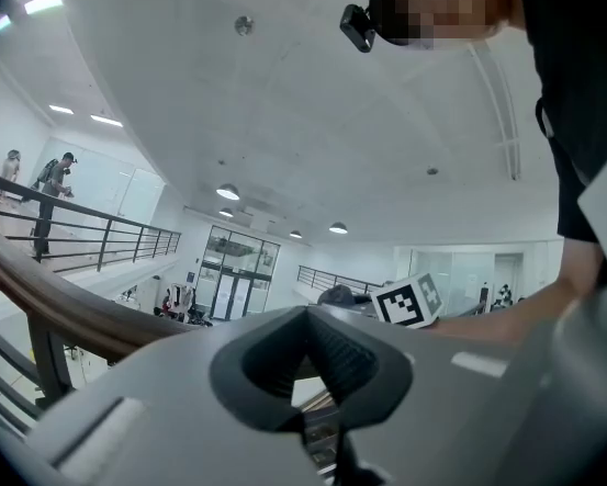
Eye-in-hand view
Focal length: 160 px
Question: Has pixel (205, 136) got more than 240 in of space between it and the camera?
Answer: No.

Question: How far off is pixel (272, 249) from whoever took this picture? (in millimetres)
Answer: 7665 mm.

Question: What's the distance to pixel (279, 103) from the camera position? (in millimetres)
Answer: 2029 mm.

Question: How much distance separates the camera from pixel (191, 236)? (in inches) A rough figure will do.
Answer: 224 in.

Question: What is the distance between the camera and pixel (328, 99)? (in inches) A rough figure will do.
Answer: 71 in.

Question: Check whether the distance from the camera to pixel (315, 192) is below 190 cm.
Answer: No.

